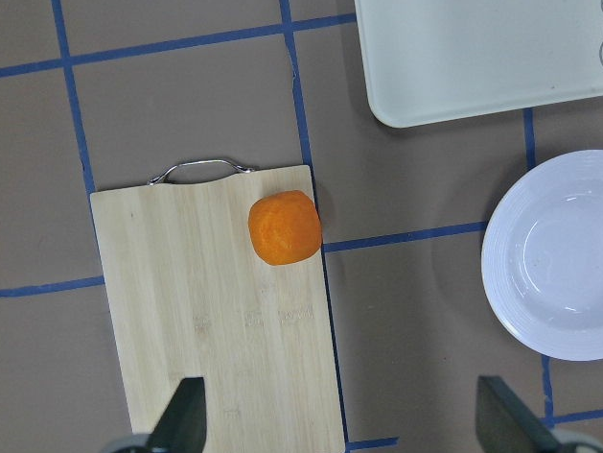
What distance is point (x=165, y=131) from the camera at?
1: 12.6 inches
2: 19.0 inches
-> 2: 19.0 inches
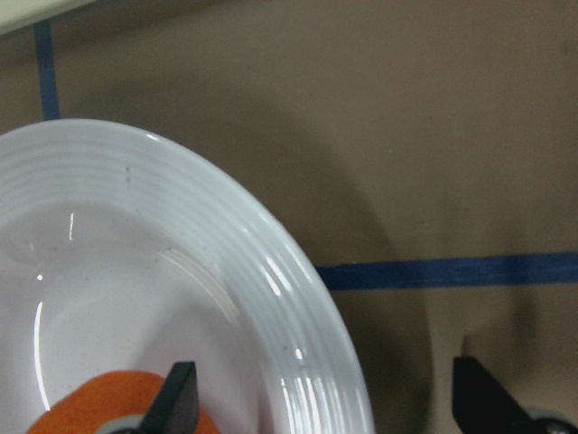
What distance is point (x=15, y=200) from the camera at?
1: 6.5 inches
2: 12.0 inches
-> 1: 6.5 inches
